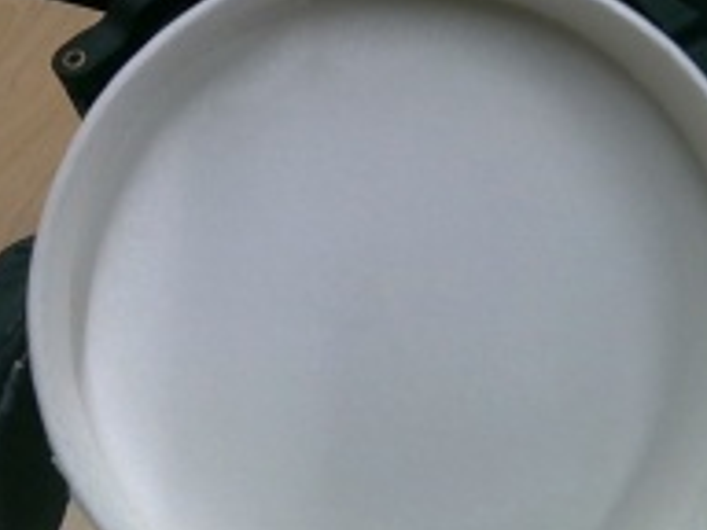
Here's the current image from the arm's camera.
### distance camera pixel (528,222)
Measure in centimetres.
about 8.1 centimetres

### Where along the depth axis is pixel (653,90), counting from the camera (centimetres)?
about 7.9 centimetres

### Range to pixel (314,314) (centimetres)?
about 8.0 centimetres

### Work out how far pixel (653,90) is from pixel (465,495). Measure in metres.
about 0.043 metres

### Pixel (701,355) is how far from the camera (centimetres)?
about 7.8 centimetres

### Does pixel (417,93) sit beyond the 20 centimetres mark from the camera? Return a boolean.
false

